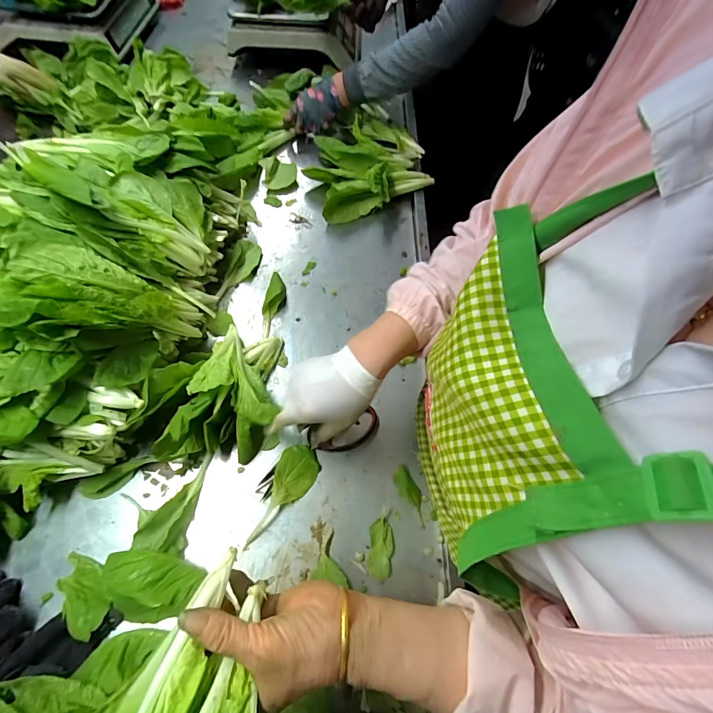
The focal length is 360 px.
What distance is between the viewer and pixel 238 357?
1.674ft

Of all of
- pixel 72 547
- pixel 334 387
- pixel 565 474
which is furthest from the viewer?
pixel 72 547

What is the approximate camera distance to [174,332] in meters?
0.48

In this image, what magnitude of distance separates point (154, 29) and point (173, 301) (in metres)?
0.92

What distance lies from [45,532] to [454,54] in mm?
967

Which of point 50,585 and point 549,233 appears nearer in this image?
point 549,233

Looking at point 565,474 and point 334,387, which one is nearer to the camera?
point 565,474

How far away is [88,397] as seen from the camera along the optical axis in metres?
0.41

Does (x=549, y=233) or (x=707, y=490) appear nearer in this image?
(x=707, y=490)

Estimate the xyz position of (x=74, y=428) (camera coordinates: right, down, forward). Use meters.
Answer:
(-0.320, 0.082, 0.397)

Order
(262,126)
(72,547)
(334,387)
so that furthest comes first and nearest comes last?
(262,126) > (72,547) > (334,387)

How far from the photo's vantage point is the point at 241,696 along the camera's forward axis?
0.24m

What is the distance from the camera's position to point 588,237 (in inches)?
8.95

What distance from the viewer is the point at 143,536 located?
41.9cm

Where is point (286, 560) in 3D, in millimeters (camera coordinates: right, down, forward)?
(-87, 251, 435)

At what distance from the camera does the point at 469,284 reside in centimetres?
26.6

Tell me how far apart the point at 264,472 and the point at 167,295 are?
27.4cm

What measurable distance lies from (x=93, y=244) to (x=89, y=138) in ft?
0.71

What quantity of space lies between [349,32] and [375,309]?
74.8 centimetres

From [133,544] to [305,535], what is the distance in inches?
7.96

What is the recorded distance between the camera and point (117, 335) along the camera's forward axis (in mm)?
431

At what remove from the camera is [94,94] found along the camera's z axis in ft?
2.53

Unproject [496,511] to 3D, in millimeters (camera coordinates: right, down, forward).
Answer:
(87, 97, 228)
